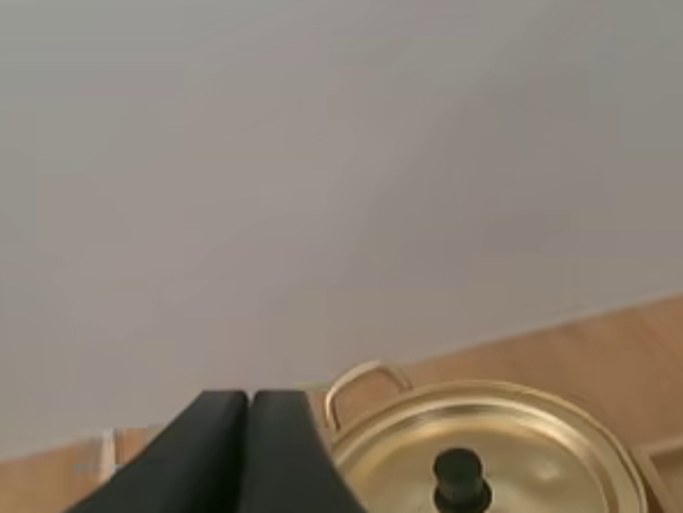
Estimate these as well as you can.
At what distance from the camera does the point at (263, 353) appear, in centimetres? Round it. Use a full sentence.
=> From the lens, the point at (263, 353) is about 63 centimetres away.
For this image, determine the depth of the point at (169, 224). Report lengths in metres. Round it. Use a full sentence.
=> Along the camera's viewing axis, the point at (169, 224) is 0.56 metres out.
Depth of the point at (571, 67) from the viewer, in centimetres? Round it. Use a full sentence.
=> Seen from the camera, the point at (571, 67) lies at a depth of 54 centimetres.
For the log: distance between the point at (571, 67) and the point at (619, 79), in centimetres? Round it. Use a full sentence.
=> The point at (571, 67) and the point at (619, 79) sit about 3 centimetres from each other.
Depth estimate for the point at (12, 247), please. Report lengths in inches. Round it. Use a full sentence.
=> Measured from the camera, the point at (12, 247) is 22 inches away.
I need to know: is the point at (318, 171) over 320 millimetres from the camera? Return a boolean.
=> true
